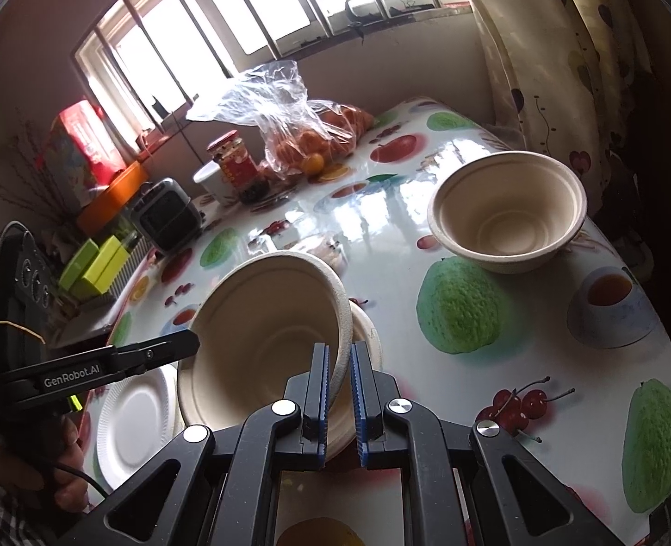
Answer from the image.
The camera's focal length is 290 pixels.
**At what distance from the camera does the spot at pixel (518, 80) appear?**
The depth is 32.0 cm.

**At what distance from the camera does the spot at pixel (222, 460) appear?**
The depth is 6.1 cm.

**At what distance from the camera does the spot at pixel (338, 478) appear?**
The depth is 15.3 cm.

**At what distance from the camera does the spot at pixel (390, 308) appear?**
The depth is 23.1 cm.

**At what distance from the camera does the spot at pixel (342, 352) appear?**
The depth is 12.3 cm.

**At what distance from the camera does the spot at pixel (305, 174) appear?**
The depth is 46.9 cm.

**I'm wondering how far the spot at pixel (222, 460) is from the spot at pixel (390, 308).**
The distance is about 18.7 cm.

